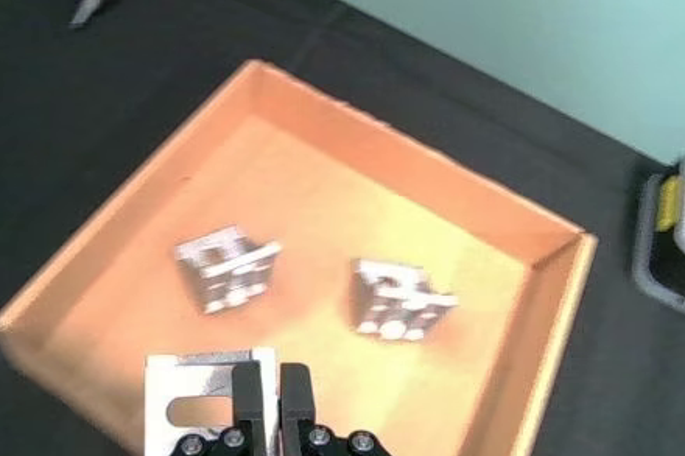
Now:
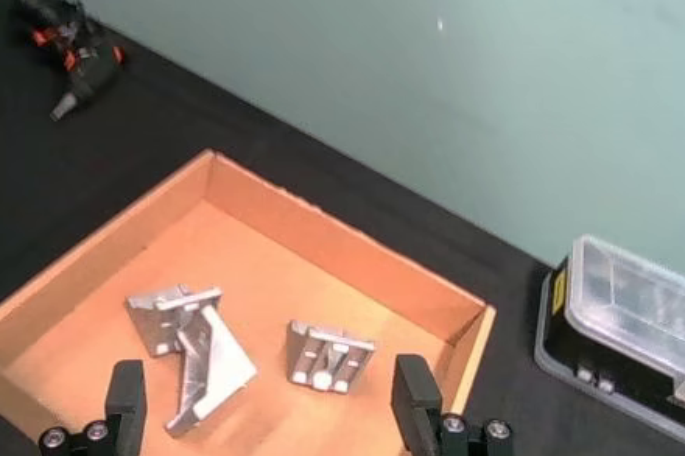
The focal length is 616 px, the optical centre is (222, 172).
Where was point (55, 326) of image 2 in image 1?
[97, 282]
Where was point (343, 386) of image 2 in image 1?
[418, 334]
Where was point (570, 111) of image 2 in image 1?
out of view
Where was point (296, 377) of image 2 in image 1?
[363, 327]
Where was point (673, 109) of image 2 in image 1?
out of view
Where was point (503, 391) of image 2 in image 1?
[596, 322]
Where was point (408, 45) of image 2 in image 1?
out of view
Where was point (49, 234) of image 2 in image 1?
[81, 170]
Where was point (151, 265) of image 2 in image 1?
[197, 199]
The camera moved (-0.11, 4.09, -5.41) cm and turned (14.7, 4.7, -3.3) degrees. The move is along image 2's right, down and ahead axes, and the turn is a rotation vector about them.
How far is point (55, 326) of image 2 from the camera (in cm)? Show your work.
Match in image 1: (97, 282)
Lens distortion: small
Without the rotation = (97, 282) rotated by (-14.7, -4.7, 3.3) degrees = (18, 451)
Shift in y = 451 - 326 = 125 px
Pixels from centre = 451 - 172 = 279 px
Depth = (focal length * move down - pixels from centre * move ahead) / shift = (616 * 4.09 - 279 * (-5.41)) / 125 = (2519.44 - (-1509.39)) / 125 = 4028.83 / 125 = 32.2 cm
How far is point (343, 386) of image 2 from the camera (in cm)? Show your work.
Match in image 1: (418, 334)
Lens distortion: small
Without the rotation = (418, 334) rotated by (-14.7, -4.7, 3.3) degrees = (367, 524)
Shift in y = 524 - 386 = 138 px
Pixels from centre = 524 - 172 = 352 px
Depth = (focal length * move down - pixels from centre * move ahead) / shift = (616 * 4.09 - 352 * (-5.41)) / 138 = (2519.44 - (-1904.32)) / 138 = 4423.76 / 138 = 32.1 cm
